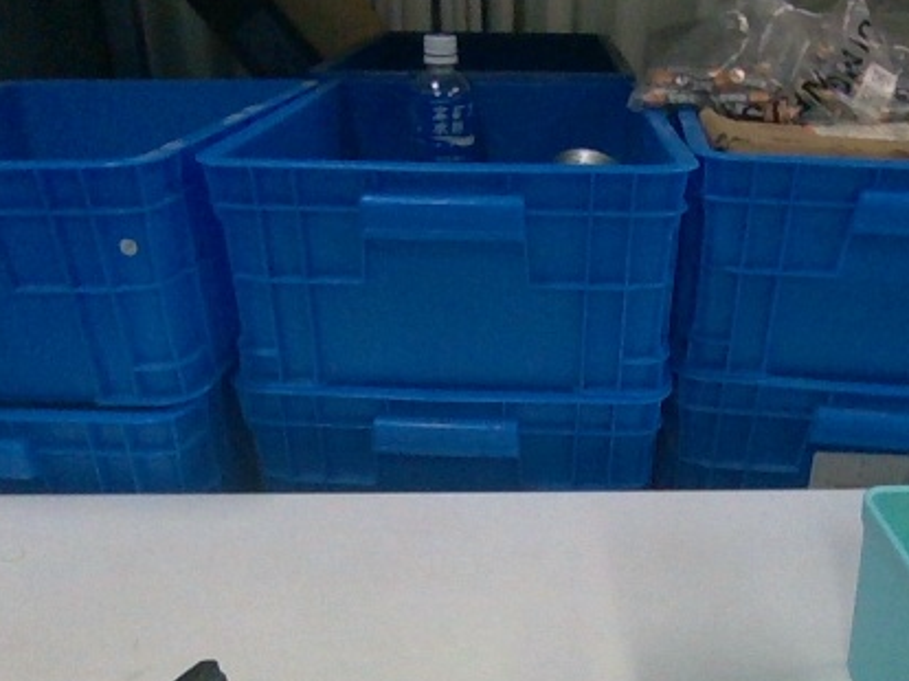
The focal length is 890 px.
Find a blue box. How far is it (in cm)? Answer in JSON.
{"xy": [510, 273], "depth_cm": 58.3}
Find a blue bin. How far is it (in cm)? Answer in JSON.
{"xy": [323, 438], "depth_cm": 65.2}
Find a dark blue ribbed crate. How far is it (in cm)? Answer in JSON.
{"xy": [734, 429], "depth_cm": 68.0}
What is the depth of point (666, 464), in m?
0.729
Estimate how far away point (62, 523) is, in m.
0.574
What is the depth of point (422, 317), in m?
0.602
